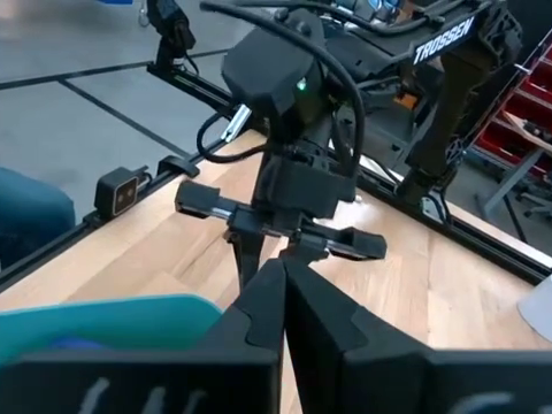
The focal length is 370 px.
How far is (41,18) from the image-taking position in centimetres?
285.5

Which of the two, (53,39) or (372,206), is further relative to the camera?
(53,39)

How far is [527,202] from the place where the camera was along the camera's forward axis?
12.025 feet

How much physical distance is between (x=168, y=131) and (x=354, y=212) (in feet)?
6.08

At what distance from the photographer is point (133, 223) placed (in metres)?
0.44

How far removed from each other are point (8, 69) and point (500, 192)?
3712mm

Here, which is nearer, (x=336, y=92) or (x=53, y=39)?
(x=336, y=92)

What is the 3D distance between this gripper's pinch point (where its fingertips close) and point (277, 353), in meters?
0.05

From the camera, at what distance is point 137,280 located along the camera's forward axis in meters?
0.38

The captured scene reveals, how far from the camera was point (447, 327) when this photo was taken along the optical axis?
53.9 centimetres

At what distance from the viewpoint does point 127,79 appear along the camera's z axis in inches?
103.11

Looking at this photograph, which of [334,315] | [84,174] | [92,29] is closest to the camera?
[334,315]

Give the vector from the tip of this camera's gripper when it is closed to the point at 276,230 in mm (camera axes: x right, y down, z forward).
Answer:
(-1, 0, 192)

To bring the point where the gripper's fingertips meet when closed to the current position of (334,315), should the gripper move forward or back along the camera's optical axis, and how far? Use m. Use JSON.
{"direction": "back", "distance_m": 0.039}

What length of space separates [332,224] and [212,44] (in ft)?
12.67

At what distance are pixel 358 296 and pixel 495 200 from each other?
10.578 ft

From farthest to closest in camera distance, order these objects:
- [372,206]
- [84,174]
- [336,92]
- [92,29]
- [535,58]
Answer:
[535,58]
[92,29]
[84,174]
[372,206]
[336,92]

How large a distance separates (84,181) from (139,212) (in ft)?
4.43

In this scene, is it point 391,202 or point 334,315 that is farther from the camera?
point 391,202

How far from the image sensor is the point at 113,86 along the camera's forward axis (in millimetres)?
2451

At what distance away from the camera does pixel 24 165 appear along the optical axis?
5.058ft

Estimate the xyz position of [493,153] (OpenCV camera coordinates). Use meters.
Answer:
(2.057, -0.507, 3.698)

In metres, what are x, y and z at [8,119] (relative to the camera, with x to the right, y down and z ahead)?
(-1.335, -0.440, 1.735)

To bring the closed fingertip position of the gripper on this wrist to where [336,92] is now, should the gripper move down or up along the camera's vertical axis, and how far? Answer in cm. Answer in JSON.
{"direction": "up", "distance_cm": 10.8}

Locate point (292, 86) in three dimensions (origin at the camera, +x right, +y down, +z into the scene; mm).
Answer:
(11, -84, 261)

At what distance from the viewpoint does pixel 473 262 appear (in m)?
0.72

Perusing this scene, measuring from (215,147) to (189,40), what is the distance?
29.7 centimetres
